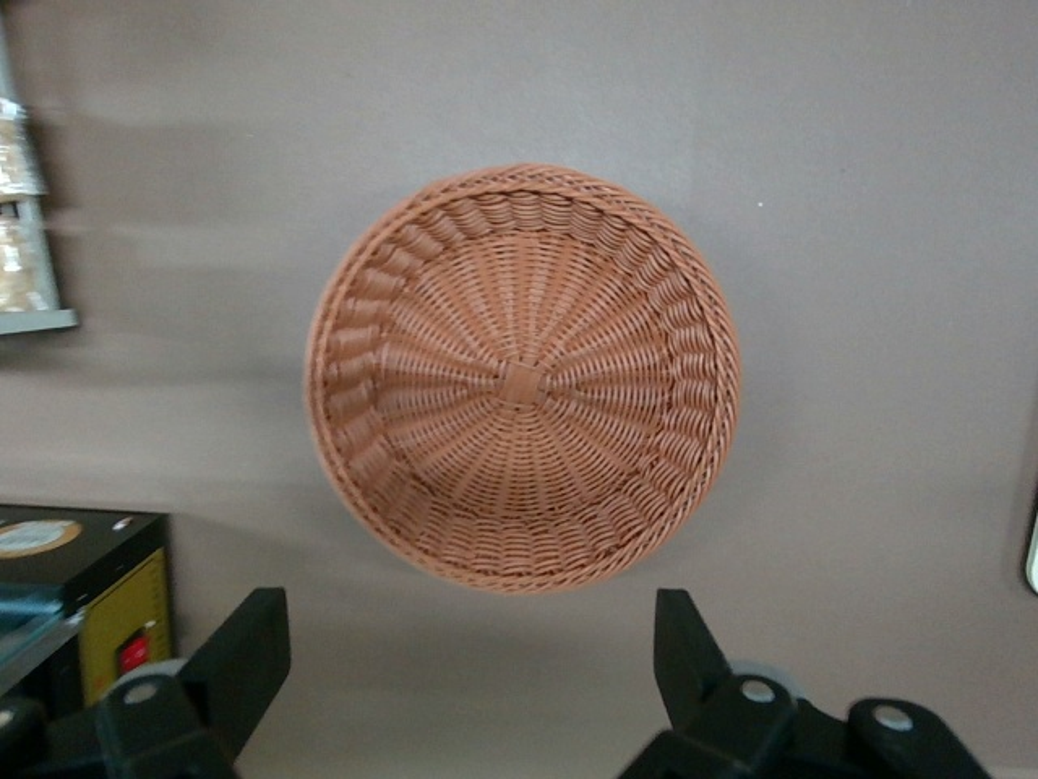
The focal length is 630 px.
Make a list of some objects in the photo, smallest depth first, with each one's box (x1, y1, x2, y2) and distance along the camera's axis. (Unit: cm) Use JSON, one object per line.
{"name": "black and yellow box", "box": [0, 505, 174, 717], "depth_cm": 40.0}
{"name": "clear plastic package", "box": [0, 217, 49, 313], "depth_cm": 41.6}
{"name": "gray metal rack", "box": [0, 18, 78, 336], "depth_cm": 42.1}
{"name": "round wicker basket", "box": [305, 164, 740, 592], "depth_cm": 46.1}

